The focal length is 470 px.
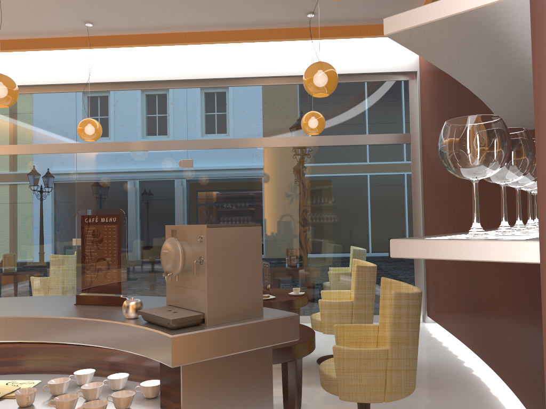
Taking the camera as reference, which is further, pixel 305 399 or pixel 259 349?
pixel 305 399

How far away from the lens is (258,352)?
175cm

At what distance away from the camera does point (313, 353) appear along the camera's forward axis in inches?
202

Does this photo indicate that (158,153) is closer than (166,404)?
No

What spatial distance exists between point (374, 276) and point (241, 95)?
136 inches

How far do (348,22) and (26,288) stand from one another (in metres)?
5.86

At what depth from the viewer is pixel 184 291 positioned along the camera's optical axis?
1.68m

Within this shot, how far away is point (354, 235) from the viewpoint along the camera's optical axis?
6.66 metres

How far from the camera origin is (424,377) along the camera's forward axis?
429 centimetres

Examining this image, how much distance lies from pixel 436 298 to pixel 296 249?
1.95 metres

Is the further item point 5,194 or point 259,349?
point 5,194

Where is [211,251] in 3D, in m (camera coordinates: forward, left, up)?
(1.60, 0.21, -0.16)

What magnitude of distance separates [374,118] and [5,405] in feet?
19.3

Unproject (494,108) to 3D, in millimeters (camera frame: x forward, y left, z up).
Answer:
(1523, -713, 310)

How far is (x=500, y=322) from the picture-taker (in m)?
3.89

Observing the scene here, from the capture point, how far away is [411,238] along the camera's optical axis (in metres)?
0.90

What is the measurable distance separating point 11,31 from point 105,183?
230 centimetres

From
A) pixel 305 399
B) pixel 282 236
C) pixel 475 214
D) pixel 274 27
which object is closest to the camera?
pixel 475 214

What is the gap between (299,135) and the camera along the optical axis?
6.74 meters

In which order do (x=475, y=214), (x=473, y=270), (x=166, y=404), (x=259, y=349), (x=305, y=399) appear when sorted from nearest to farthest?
(x=475, y=214)
(x=166, y=404)
(x=259, y=349)
(x=305, y=399)
(x=473, y=270)

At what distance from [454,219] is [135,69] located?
4786 mm

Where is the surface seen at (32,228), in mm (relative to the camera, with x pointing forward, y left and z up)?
(6899, 3505, -354)

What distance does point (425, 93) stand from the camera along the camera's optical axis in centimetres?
631
